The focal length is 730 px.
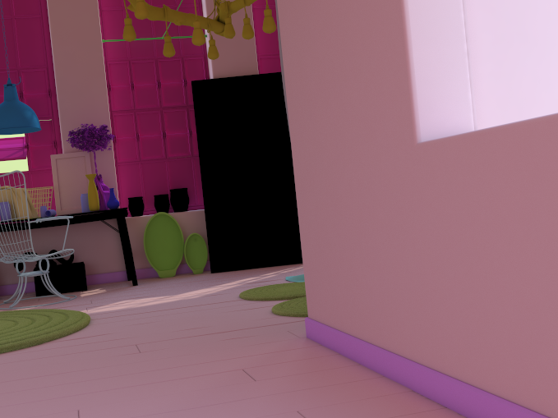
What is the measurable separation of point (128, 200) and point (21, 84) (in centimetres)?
176

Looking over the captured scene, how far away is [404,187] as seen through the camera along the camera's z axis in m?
2.73

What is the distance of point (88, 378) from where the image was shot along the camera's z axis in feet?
11.4

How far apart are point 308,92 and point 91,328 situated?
7.92 feet

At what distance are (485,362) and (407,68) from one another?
104 centimetres

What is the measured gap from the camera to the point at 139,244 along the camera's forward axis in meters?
8.16

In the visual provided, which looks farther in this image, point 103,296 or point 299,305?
point 103,296

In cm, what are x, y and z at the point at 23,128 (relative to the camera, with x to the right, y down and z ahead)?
(-266, -84, 744)

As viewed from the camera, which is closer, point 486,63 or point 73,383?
point 486,63

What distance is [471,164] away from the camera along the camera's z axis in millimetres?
2288

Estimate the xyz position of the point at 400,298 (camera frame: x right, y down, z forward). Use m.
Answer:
(0.47, 0.35, 2.86)

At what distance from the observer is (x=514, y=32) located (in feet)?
9.24

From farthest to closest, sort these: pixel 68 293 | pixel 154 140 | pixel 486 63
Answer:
pixel 154 140
pixel 68 293
pixel 486 63

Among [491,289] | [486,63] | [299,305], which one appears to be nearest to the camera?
[491,289]

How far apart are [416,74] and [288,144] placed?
226 inches

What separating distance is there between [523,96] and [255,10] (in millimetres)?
6414

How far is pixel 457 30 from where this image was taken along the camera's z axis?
2663 millimetres

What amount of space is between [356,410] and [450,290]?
553mm

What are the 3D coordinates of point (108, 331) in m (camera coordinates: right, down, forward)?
(-1.13, 0.81, 4.77)

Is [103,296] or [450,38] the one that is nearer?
[450,38]

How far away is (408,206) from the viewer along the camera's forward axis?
2.72 metres

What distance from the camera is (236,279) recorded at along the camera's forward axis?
283 inches

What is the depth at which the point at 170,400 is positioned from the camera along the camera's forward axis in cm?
294
